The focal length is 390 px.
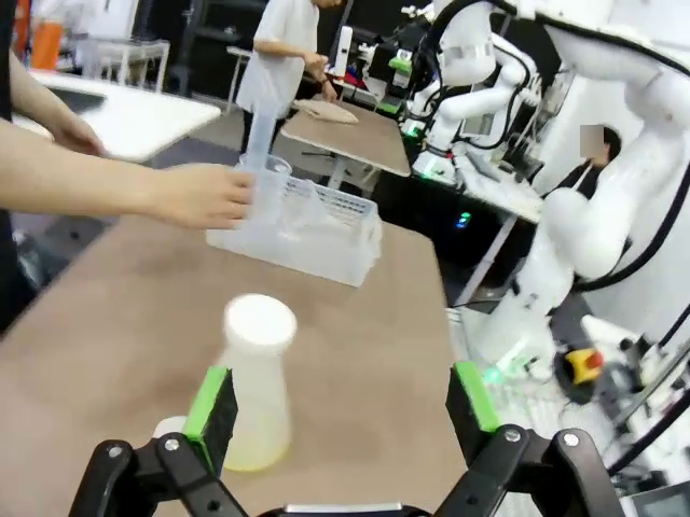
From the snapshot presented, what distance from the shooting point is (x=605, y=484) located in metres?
0.069

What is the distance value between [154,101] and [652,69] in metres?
1.414

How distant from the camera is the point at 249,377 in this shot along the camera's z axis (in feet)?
0.911

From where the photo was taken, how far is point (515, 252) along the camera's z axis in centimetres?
243.9

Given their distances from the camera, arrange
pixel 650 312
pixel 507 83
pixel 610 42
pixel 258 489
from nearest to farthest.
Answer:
pixel 258 489 → pixel 610 42 → pixel 507 83 → pixel 650 312

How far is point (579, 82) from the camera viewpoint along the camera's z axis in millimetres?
3458

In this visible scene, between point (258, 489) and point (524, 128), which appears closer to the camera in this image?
point (258, 489)

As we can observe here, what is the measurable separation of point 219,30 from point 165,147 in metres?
4.297

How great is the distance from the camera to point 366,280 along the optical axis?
67.5cm

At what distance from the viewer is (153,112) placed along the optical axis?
3.594ft

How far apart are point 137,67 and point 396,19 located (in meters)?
2.832

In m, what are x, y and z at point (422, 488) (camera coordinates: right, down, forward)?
(0.086, 0.245, 0.375)

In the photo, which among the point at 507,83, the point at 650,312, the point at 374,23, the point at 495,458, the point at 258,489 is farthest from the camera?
the point at 374,23

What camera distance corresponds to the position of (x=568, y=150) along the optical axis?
346.8 cm

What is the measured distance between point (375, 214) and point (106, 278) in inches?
18.75

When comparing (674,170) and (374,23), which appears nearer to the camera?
(674,170)

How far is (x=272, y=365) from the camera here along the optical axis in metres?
0.282

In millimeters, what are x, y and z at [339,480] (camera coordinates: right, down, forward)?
(-5, 222, 359)

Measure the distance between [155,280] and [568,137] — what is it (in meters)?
4.240

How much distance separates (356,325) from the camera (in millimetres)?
572

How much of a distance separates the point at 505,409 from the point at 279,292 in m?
0.504

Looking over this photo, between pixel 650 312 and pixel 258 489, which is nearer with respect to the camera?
pixel 258 489

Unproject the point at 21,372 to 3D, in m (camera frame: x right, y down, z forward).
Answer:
(-0.360, 0.120, 0.317)
